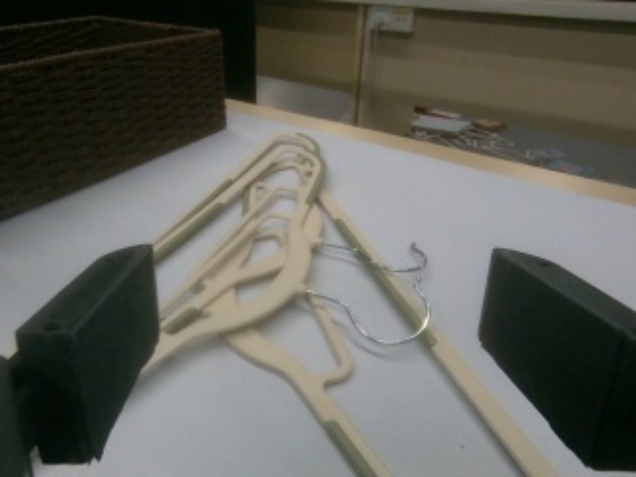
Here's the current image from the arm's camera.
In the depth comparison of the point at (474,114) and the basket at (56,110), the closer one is the basket at (56,110).
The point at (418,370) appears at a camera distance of 24.9 cm.
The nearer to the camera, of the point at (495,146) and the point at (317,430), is the point at (317,430).
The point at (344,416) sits 21.9 cm from the camera.
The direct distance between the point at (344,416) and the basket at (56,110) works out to 35.8 cm.
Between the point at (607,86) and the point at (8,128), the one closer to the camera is the point at (8,128).
